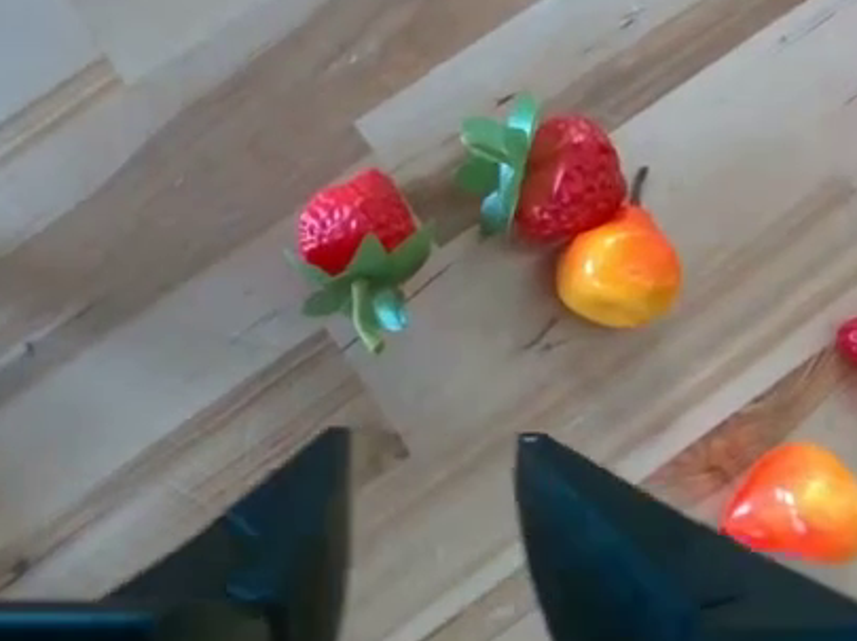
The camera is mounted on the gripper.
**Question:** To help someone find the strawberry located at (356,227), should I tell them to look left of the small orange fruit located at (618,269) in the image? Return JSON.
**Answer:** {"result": "yes"}

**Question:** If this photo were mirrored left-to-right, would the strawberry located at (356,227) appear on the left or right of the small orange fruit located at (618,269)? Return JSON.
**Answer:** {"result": "right"}

